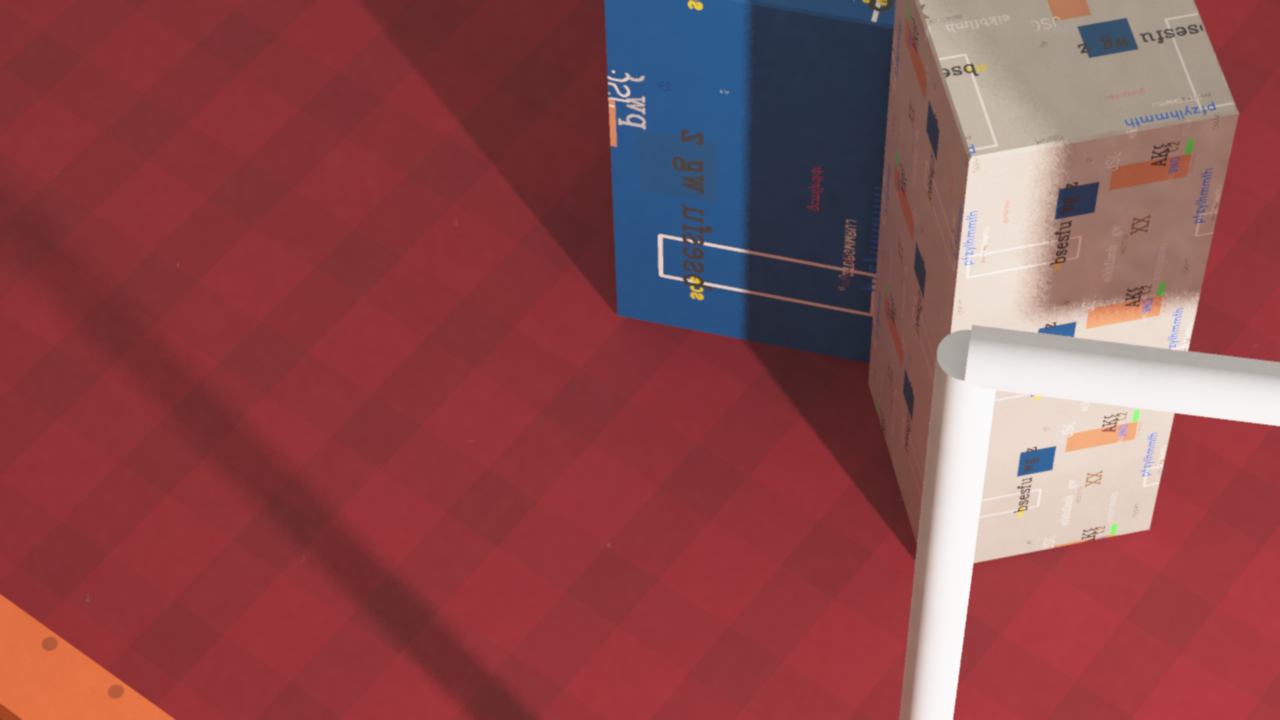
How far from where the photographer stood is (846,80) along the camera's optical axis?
2.971ft

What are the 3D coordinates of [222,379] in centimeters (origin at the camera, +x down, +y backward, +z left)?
(0.6, -101.9, 13.1)

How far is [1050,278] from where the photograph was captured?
858mm

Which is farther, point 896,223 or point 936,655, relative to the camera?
point 896,223

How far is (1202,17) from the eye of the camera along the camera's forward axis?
1.09 meters

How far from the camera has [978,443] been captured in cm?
60.2

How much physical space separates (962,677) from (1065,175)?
19.4 centimetres

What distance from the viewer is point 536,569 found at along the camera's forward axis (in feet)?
3.21

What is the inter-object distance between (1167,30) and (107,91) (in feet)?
1.33

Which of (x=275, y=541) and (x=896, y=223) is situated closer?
(x=896, y=223)

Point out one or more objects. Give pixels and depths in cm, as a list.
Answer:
- box (1045,232): 84.0 cm

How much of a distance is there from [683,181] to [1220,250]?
0.19m

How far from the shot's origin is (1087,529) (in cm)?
97.3

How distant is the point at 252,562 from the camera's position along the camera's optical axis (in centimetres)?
98.1

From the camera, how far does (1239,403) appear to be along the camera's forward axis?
576mm

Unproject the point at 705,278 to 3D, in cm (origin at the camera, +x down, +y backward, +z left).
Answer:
(-2.5, -100.1, -2.0)

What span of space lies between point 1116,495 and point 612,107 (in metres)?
0.19

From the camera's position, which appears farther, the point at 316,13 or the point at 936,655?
the point at 316,13
